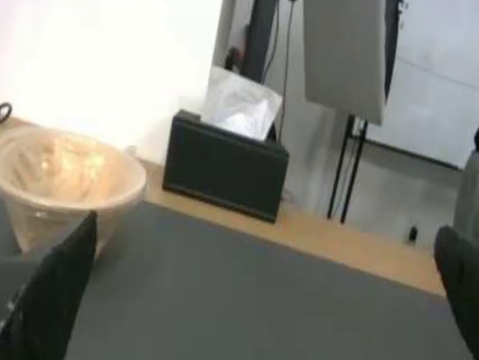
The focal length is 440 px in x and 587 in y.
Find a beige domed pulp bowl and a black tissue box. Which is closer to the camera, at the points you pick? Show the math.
Beige domed pulp bowl: at (51, 177), depth ~ 48.9 cm
Black tissue box: at (214, 165), depth ~ 70.6 cm
Compare the depths: 48.9 < 70.6
Answer: beige domed pulp bowl
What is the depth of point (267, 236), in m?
0.66
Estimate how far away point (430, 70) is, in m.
2.55
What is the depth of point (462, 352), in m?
0.50
